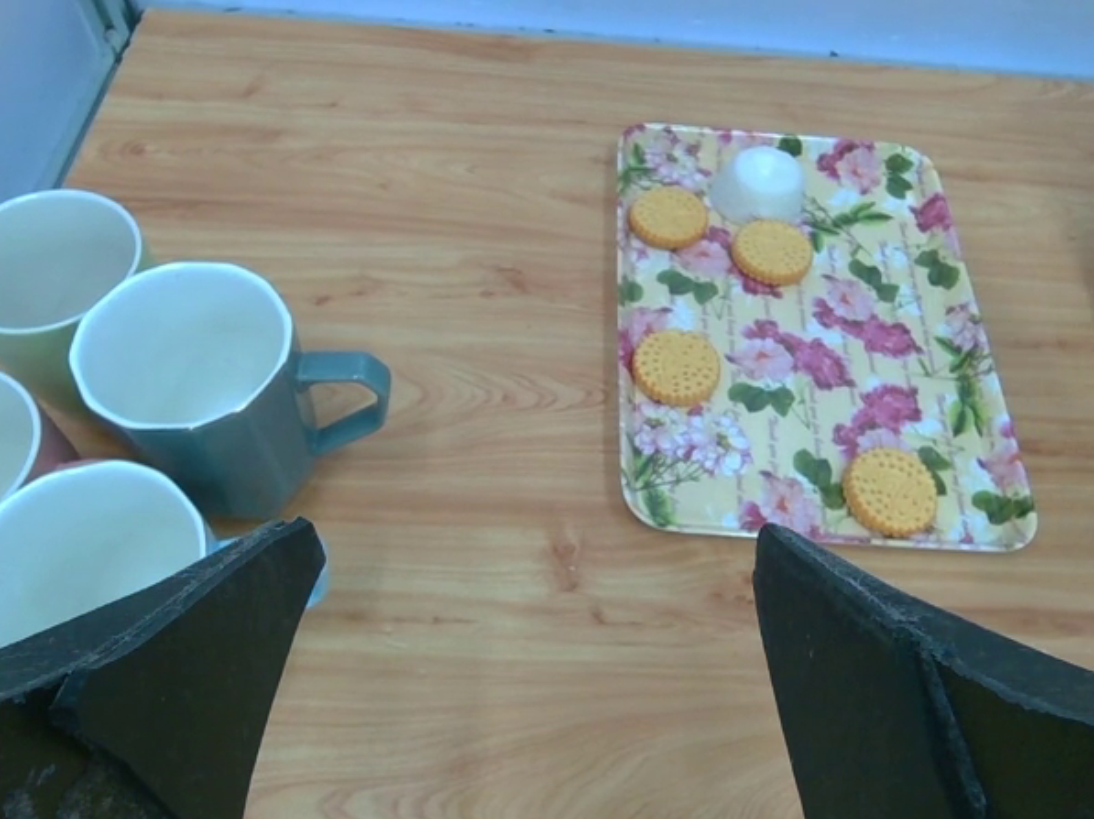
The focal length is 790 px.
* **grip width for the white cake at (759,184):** 5.6cm
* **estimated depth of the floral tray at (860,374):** 44.9cm
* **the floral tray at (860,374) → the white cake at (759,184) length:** 13.4cm
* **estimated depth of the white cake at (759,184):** 48.5cm
